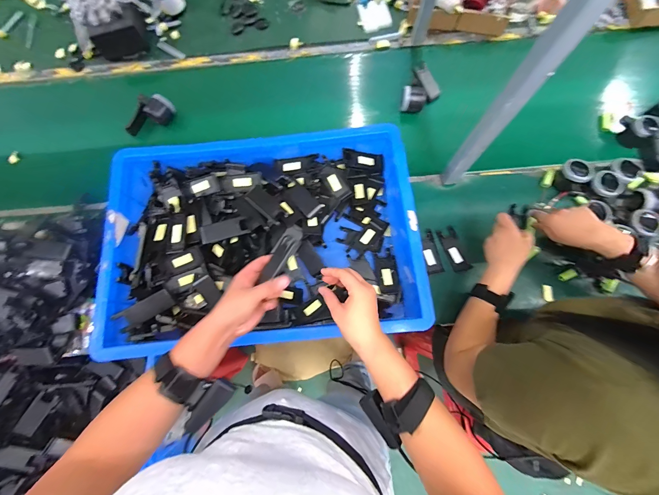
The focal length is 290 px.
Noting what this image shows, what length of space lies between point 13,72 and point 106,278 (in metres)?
0.817

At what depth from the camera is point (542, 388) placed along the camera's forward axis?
1.116ft

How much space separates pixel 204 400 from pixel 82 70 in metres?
1.044

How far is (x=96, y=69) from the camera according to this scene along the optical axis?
2.746 feet

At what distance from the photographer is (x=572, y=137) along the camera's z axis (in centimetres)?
78.1

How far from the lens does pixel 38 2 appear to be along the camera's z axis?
921 mm

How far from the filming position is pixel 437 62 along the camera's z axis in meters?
0.820

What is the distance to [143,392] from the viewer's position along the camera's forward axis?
34.4cm

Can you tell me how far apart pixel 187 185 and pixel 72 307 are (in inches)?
15.12

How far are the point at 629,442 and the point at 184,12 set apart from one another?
130.6 cm

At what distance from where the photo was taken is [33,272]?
2.061 feet

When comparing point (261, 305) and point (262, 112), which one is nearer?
point (261, 305)

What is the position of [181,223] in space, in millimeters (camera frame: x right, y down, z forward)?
(-305, -49, 589)

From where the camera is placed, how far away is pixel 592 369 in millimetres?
305

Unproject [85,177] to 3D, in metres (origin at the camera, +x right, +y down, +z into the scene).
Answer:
(-0.887, -0.255, 1.038)

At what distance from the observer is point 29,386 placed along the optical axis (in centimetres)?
66.1

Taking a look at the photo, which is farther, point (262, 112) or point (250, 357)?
point (250, 357)

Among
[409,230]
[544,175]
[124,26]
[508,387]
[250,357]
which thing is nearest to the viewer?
[508,387]

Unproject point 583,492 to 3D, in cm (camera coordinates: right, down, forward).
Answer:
(105.5, 101.5, 118.4)

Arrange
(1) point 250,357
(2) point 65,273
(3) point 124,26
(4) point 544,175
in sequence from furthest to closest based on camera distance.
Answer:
1. (1) point 250,357
2. (3) point 124,26
3. (4) point 544,175
4. (2) point 65,273

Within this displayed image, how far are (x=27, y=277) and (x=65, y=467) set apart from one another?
53.6cm

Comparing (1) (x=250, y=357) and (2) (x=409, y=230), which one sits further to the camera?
(1) (x=250, y=357)

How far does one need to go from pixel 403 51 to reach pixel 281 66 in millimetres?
361
